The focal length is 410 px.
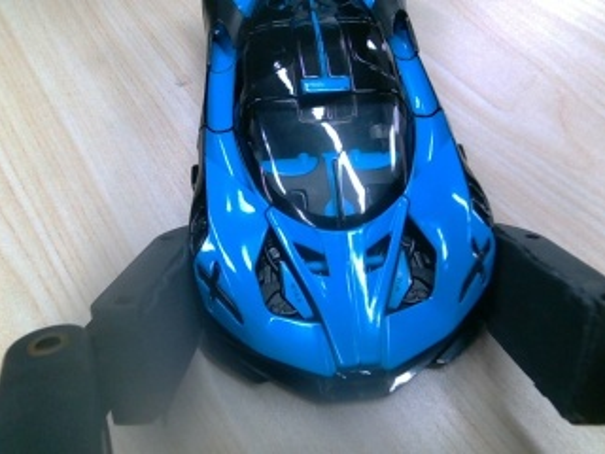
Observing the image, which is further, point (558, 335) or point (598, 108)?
point (598, 108)

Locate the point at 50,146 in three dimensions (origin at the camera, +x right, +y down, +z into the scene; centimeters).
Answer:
(-8.2, -2.6, 13.4)

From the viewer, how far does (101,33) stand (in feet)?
0.540

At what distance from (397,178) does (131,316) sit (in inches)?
2.47

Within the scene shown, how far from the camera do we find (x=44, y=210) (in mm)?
122

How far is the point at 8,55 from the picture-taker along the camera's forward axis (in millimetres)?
159

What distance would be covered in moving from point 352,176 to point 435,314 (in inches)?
1.38

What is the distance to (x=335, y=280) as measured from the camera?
3.35 inches

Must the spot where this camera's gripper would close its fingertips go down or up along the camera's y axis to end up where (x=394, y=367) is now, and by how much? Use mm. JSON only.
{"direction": "down", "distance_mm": 22}

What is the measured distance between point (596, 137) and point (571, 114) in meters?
0.011

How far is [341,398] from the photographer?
3.28 inches

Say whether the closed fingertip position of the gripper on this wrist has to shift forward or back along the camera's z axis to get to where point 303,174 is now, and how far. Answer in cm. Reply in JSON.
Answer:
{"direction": "back", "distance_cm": 1.8}

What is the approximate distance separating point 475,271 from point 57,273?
0.343ft

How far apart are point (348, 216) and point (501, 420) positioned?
57 millimetres

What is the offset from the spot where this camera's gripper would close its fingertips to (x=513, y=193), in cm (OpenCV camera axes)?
(5.2, -1.6, 0.8)

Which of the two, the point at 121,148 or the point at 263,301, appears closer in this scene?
the point at 263,301

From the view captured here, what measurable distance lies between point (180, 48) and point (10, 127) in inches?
2.58

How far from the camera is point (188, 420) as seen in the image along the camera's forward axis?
92 millimetres

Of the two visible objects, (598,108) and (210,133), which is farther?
(598,108)

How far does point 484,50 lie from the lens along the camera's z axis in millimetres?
154

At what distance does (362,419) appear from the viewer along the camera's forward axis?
0.091 metres

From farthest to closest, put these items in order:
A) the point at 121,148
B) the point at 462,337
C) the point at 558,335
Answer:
the point at 121,148, the point at 462,337, the point at 558,335

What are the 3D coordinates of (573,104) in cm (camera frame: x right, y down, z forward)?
(9.3, -4.2, 13.9)

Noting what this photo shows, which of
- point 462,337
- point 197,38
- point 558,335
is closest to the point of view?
point 558,335

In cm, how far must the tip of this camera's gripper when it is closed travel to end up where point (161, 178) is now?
5.9

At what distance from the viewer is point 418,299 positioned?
0.085 metres

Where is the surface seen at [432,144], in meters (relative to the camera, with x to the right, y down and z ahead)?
(0.030, -0.019, 0.095)
